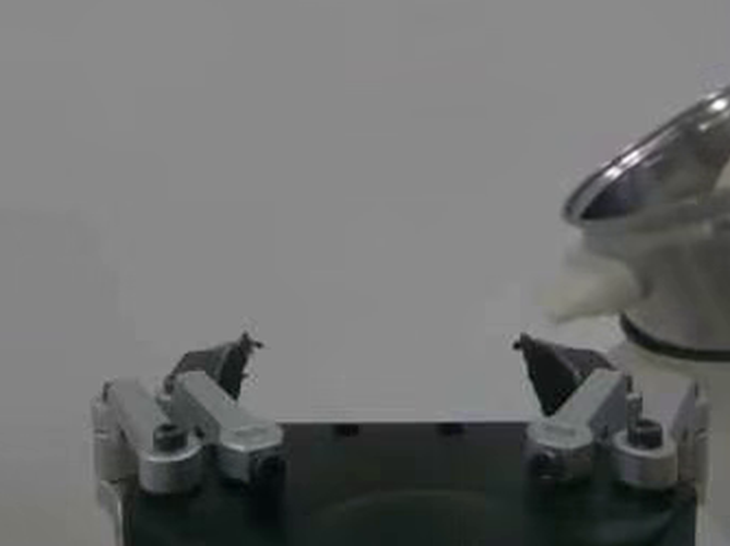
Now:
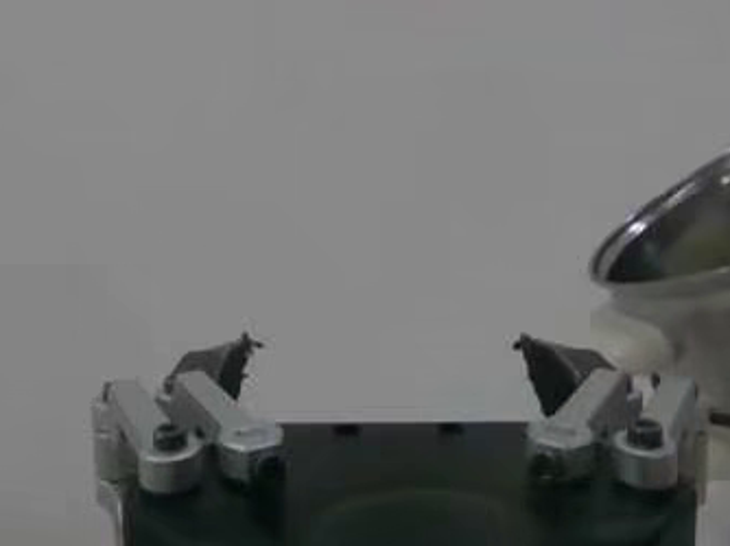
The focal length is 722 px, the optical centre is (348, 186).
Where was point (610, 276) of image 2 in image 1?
[583, 216]
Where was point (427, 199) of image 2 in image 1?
[404, 150]
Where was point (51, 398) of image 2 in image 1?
[27, 349]
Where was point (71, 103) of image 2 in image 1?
[42, 51]
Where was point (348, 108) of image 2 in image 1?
[325, 56]
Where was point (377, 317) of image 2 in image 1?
[353, 268]
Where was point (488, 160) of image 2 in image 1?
[466, 110]
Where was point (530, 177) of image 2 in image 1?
[507, 128]
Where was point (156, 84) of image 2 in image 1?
[130, 31]
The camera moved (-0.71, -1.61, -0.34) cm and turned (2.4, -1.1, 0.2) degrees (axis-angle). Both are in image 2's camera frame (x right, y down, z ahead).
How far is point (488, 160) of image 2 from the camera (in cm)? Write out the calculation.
Match in image 1: (466, 110)
Lens distortion: small
With the camera's turn undone = (466, 110) rotated by (-2.4, 1.1, -0.2) degrees = (480, 140)
Disparity in y = 140 - 160 = -20 px
Pixels from centre = 140 - 186 = -46 px
Depth = (focal length · move down - pixels from centre · move ahead) / disparity = (722 · (-1.61) - (-46) · (-0.34)) / (-20) = (-1162.42 - 15.64) / (-20) = -1178.06 / (-20) = 58.9 cm
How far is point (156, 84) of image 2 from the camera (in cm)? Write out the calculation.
Match in image 1: (130, 31)
Lens distortion: small
With the camera's turn undone = (130, 31) rotated by (-2.4, 1.1, -0.2) degrees = (146, 64)
Disparity in y = 64 - 84 = -20 px
Pixels from centre = 64 - 186 = -122 px
Depth = (focal length · move down - pixels from centre · move ahead) / disparity = (722 · (-1.61) - (-122) · (-0.34)) / (-20) = (-1162.42 - 41.48) / (-20) = -1203.9 / (-20) = 60.2 cm
